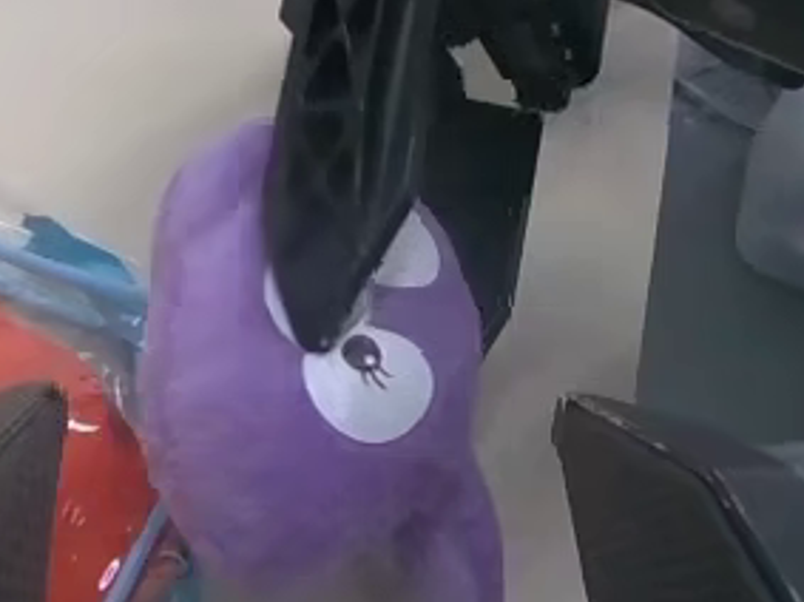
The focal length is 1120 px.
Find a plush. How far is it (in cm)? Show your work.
Position in the image: (299, 464)
Edge pixels: (140, 384), (475, 384)
Size in pixels = 475 - 140 = 335 px
Physical size: about 5.9 cm
Distance from the camera = focal length * physical size / size in pixels = 1120 * 5.9 / 335 = 19.7 cm
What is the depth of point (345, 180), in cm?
19.1
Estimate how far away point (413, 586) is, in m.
0.235
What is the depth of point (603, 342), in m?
0.293
